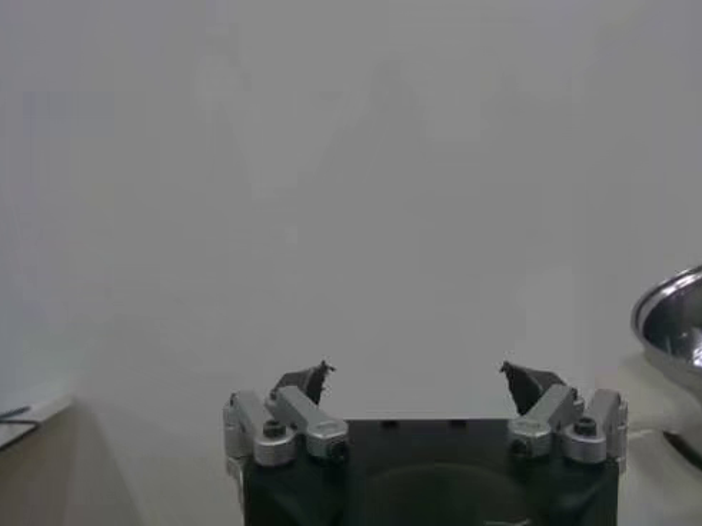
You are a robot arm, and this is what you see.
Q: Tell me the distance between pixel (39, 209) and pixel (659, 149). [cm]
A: 77.6
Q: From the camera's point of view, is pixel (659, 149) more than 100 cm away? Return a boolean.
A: false
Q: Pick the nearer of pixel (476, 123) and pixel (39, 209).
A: pixel (476, 123)
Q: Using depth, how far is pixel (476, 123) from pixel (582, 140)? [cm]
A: 12.8
